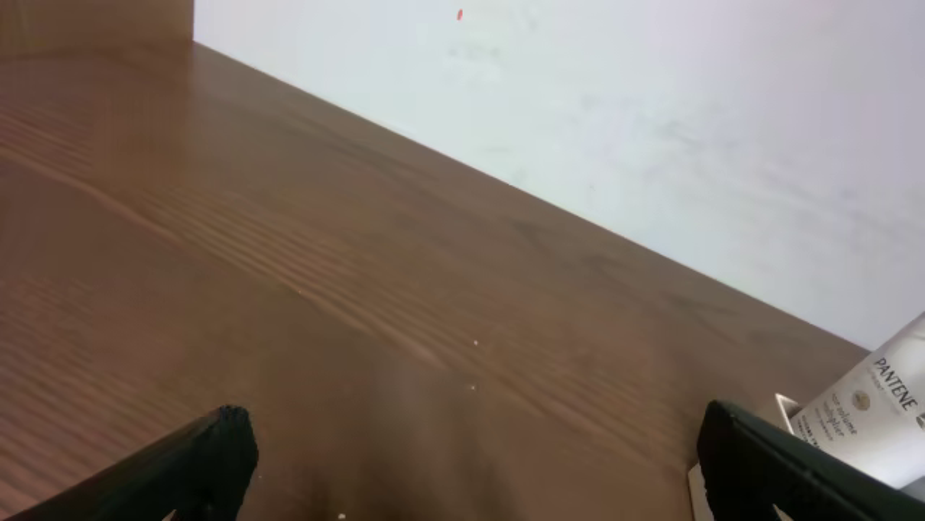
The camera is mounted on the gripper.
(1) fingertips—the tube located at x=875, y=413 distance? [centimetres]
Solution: 23.7 cm
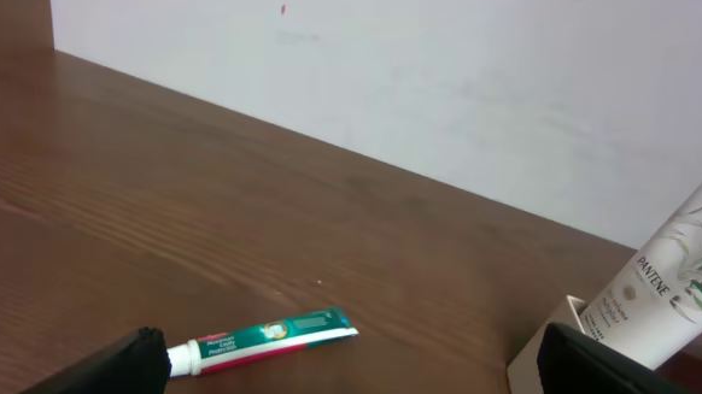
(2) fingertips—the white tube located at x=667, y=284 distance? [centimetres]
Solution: 22.0 cm
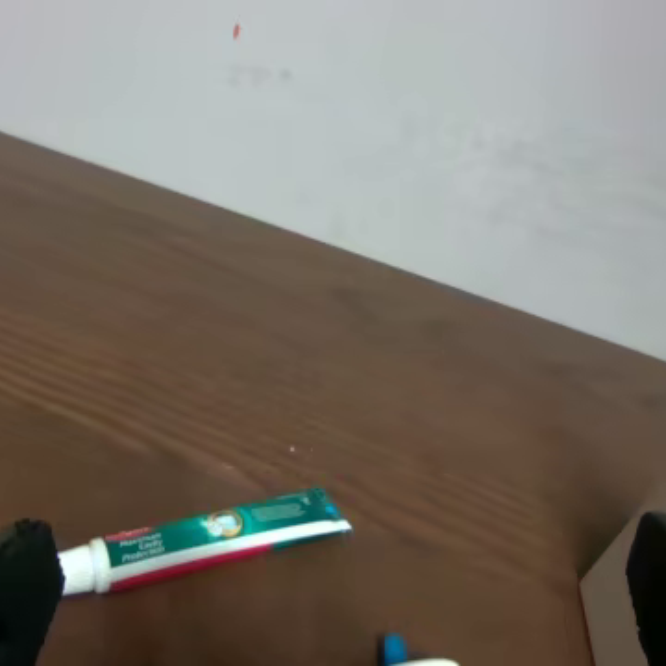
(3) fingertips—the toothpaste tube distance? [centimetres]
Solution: 18.9 cm
